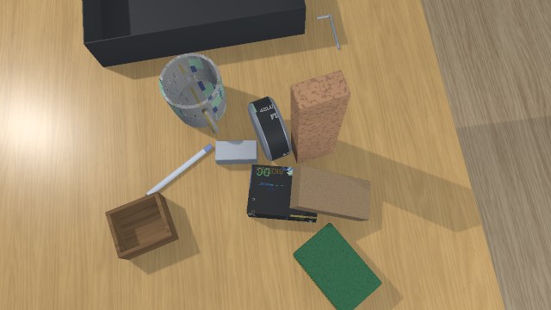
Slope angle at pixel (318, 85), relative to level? 0 degrees.
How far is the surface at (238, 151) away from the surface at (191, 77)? 0.139 meters.
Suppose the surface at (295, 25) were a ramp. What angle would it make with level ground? 90 degrees.
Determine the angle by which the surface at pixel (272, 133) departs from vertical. 60 degrees.
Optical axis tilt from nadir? 18 degrees.
